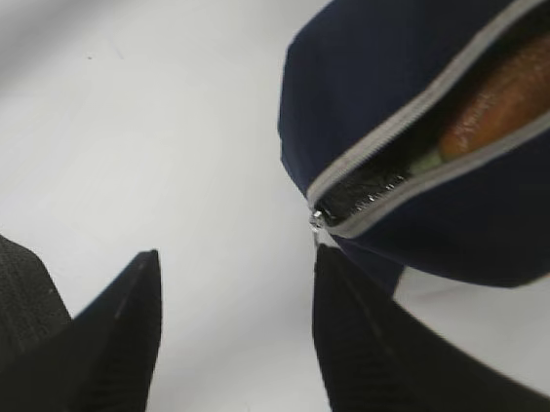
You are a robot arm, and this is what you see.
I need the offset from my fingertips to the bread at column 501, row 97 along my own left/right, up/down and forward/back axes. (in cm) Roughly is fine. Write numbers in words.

Right: fifteen centimetres; up: one centimetre; forward: sixteen centimetres

